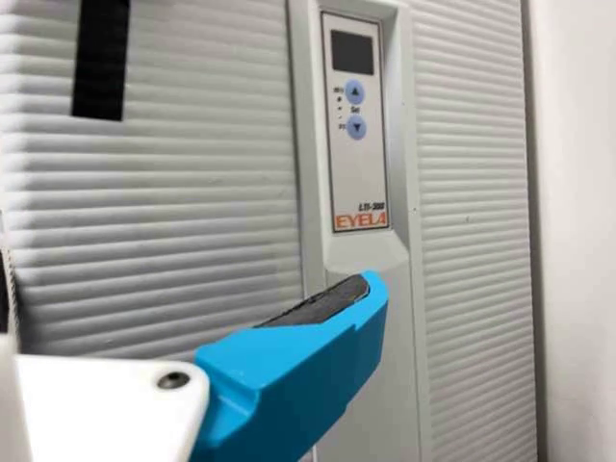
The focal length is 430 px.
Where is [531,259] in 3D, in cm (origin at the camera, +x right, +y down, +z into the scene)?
(9.5, 1.2, 18.5)

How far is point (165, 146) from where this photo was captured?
0.131 meters

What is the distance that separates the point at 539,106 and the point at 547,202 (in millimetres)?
40

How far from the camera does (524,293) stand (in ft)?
0.590

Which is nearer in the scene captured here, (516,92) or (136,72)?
(136,72)

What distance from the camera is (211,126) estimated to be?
0.445ft

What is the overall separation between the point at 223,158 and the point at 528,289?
0.135 m

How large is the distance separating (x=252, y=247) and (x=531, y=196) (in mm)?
122

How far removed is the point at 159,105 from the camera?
12.9cm

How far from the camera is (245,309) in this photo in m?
0.141

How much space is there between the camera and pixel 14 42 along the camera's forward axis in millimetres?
114

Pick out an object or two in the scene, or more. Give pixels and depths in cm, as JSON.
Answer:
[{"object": "ribbed door", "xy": [165, 221], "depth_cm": 13.2}]

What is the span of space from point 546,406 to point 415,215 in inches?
4.16

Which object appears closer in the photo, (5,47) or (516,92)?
(5,47)

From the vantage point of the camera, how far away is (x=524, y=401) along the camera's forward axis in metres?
0.181

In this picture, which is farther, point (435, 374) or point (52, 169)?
point (435, 374)

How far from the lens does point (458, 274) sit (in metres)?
0.168

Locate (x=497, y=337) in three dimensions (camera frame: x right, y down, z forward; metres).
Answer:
(0.076, 0.043, 0.176)
